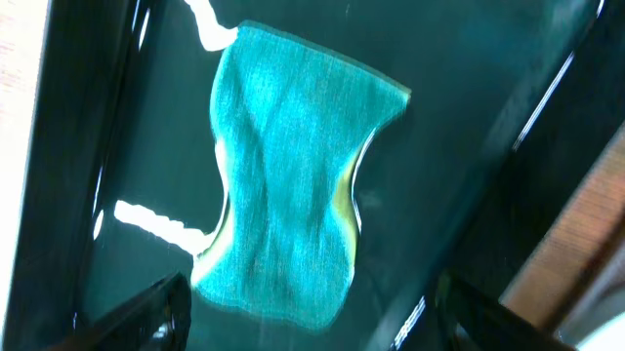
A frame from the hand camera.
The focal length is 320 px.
the sponge located at 283,167 horizontal side vs hand:
Left.
the sponge located at 283,167 along-axis offset from the fingertips:
4 cm.
